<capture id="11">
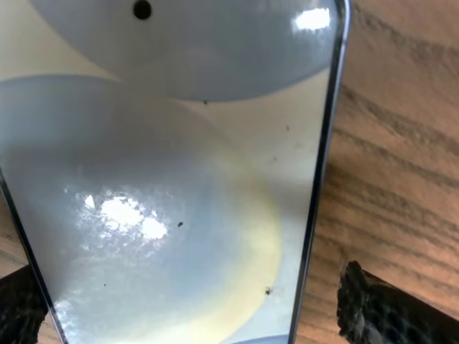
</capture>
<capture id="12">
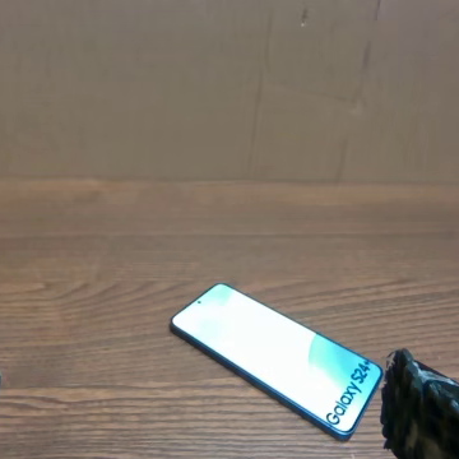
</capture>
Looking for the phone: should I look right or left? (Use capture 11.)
left
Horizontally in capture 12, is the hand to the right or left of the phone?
left
